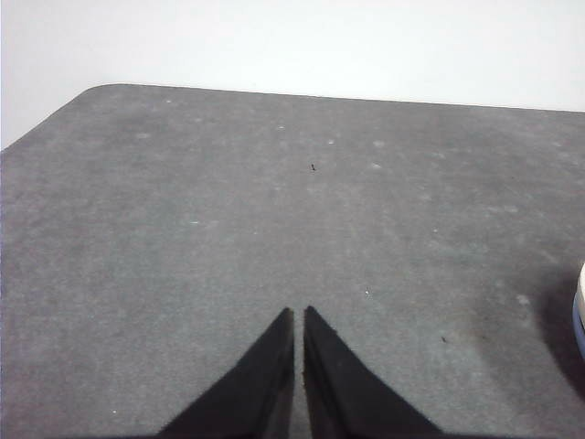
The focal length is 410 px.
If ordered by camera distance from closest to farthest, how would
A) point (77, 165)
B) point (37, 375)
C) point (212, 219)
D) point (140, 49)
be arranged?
point (37, 375) < point (212, 219) < point (77, 165) < point (140, 49)

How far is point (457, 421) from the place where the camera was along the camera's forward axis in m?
0.230

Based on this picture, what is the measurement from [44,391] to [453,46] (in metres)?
0.716

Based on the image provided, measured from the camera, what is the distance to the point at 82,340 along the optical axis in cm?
25.9

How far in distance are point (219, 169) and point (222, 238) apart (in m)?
0.132

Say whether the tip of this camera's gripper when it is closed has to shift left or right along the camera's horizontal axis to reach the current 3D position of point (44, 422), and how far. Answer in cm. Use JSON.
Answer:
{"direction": "left", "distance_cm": 13.3}

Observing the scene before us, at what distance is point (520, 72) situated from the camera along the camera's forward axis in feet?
2.351

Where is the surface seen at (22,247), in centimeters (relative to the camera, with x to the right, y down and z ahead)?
(-21.9, 2.2, 33.0)

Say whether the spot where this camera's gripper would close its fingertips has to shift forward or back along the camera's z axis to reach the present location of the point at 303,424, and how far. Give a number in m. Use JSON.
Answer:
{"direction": "forward", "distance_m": 0.102}

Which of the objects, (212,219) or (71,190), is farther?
(71,190)

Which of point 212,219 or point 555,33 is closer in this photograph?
point 212,219

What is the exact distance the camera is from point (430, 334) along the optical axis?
0.282 meters

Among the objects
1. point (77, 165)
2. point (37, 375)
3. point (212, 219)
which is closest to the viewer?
point (37, 375)

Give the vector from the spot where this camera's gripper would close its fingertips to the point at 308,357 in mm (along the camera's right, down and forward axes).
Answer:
(1, 4, -21)

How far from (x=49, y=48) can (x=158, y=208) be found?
17.66 inches

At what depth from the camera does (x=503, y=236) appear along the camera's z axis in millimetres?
391

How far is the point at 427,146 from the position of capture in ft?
1.852

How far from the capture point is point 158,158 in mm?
477

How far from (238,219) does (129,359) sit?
6.47 inches

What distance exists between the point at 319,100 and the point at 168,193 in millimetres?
378

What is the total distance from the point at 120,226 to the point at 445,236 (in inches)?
11.48

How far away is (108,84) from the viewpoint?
2.274ft

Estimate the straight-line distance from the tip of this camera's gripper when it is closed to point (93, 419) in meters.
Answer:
0.162

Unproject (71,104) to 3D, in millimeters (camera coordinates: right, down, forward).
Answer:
(-329, -167, 603)

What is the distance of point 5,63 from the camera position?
654mm

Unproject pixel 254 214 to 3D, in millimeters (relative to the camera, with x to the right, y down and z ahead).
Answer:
(-43, -5, 393)
